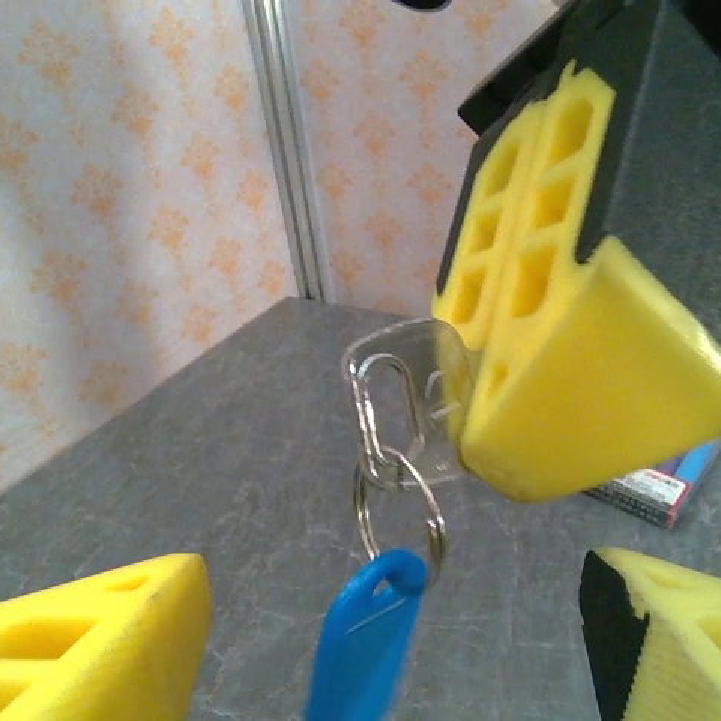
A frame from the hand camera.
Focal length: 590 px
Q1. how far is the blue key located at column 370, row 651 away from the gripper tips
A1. About 1.7cm from the blue key located at column 370, row 651.

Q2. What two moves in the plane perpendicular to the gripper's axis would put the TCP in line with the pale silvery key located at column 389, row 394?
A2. It's 0.1cm to the left and 2.9cm up.

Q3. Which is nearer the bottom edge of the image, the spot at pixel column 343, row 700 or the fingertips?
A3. The spot at pixel column 343, row 700 is nearer the bottom of the image than the fingertips.

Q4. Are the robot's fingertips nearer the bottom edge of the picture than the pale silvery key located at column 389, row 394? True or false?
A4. True.

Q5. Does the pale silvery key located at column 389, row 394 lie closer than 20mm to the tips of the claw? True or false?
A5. false

